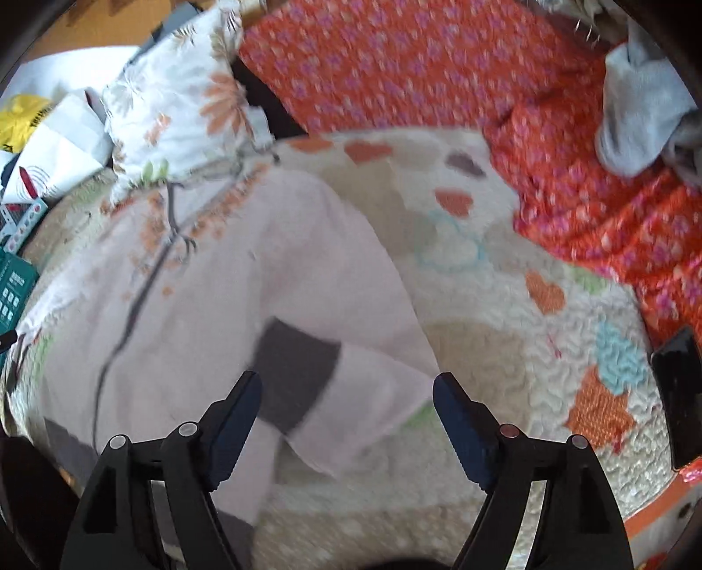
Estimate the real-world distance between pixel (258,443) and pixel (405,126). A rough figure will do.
62 cm

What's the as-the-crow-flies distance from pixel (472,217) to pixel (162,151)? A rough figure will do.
62 cm

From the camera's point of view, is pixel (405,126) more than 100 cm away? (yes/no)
no

